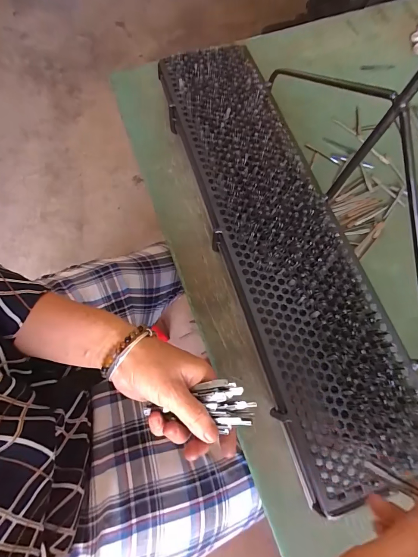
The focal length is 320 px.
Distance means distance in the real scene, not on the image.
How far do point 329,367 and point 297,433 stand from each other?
0.073m

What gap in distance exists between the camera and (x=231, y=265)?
1.246ft

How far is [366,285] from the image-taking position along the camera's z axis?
374mm

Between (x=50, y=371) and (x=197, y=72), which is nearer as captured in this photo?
(x=50, y=371)

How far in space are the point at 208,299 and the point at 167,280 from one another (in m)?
0.195

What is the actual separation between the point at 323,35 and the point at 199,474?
755mm

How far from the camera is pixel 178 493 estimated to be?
1.307 ft

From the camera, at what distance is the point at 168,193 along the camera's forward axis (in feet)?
1.537

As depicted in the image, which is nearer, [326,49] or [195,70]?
[195,70]

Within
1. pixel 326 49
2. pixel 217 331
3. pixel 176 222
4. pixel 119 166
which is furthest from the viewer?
pixel 119 166

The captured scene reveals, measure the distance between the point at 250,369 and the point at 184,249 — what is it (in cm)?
18.5

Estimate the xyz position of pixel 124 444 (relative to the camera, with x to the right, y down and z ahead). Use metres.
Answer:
(-0.104, 0.202, 0.409)

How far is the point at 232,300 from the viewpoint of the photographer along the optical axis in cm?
42.8

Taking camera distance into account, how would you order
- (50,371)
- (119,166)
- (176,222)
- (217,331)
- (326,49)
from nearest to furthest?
(50,371) < (217,331) < (176,222) < (326,49) < (119,166)

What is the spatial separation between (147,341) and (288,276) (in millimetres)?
175

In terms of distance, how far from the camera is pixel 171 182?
47.1cm

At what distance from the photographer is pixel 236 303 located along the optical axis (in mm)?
428

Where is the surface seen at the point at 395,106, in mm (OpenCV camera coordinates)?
(159, -147, 262)

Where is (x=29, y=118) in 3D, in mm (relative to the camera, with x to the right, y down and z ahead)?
(-837, -749, 1413)

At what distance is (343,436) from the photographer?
32.6 centimetres

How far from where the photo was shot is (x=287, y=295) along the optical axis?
0.364m

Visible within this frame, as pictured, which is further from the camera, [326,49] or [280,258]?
[326,49]

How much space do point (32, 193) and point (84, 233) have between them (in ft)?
1.071
